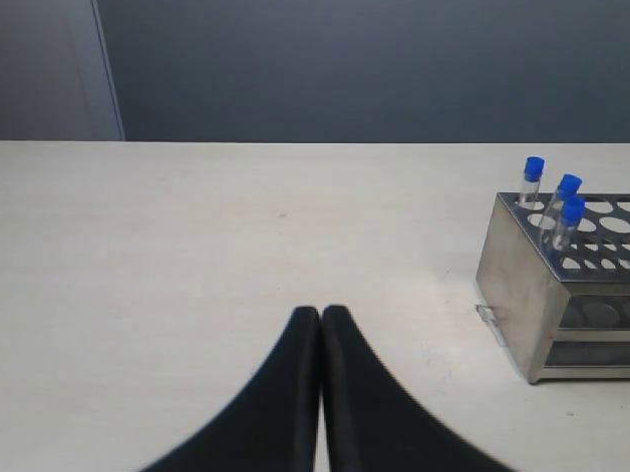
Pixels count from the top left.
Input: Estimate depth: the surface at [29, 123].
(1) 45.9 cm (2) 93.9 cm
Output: (2) 93.9 cm
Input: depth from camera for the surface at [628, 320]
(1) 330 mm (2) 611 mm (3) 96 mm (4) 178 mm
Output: (1) 330 mm
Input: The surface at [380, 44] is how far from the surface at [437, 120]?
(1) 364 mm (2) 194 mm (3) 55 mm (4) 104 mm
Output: (2) 194 mm
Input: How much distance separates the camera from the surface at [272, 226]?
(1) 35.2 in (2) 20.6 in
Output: (2) 20.6 in
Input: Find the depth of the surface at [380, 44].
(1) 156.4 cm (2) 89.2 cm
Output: (2) 89.2 cm
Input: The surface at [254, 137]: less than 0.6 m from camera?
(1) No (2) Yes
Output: (1) No
